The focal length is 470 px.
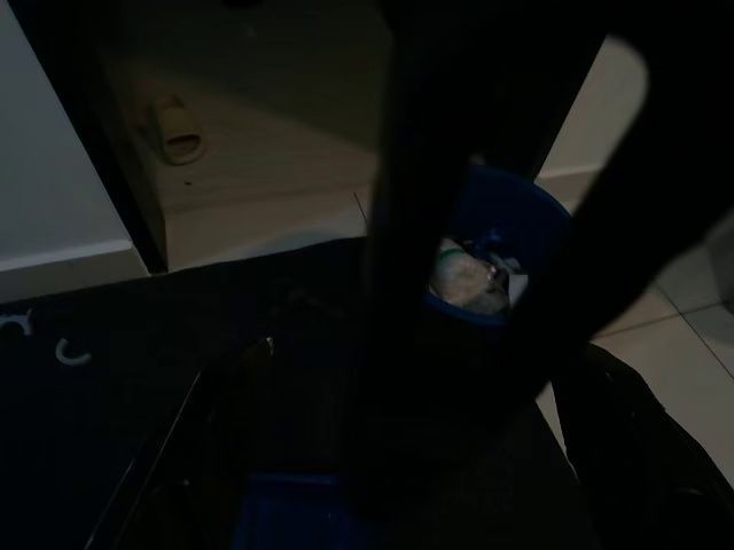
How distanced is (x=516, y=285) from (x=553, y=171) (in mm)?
391

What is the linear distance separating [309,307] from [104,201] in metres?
0.370

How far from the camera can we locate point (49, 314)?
2.605 ft

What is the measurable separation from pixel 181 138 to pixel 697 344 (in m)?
1.156

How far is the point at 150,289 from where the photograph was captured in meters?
0.836

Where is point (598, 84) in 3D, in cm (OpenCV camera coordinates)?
(43.6, -34.7, 85.4)

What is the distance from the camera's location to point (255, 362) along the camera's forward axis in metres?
0.100

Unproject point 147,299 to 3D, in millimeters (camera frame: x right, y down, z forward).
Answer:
(-384, 52, 823)

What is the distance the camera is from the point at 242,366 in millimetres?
91

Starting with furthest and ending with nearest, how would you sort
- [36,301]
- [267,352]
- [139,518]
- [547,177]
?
1. [547,177]
2. [36,301]
3. [267,352]
4. [139,518]

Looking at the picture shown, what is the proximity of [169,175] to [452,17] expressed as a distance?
3.368 ft

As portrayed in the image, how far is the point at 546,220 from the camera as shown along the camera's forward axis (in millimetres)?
721

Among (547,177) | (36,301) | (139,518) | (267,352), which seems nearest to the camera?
(139,518)

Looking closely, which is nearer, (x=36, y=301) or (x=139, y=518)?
(x=139, y=518)

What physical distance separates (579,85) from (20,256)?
1.009 m

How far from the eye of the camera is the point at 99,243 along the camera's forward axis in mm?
784

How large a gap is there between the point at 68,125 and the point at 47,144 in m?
0.045

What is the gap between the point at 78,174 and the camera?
680 mm

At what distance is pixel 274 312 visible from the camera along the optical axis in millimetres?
823

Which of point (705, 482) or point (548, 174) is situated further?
point (548, 174)

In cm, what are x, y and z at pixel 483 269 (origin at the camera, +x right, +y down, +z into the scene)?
(18.1, -0.1, 69.9)

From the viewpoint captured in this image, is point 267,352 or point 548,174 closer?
point 267,352

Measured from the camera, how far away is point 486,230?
779mm
